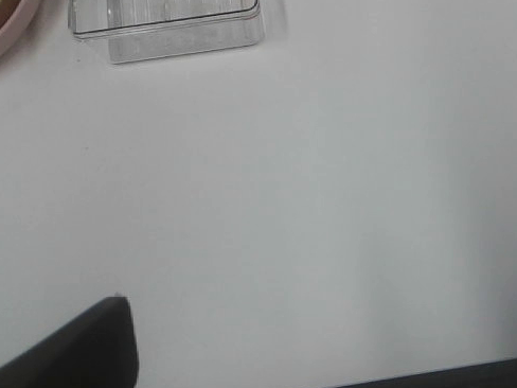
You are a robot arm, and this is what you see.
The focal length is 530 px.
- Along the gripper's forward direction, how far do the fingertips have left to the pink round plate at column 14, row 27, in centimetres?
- 31.7 cm
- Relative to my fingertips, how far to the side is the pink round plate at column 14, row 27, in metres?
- 0.225 m to the left
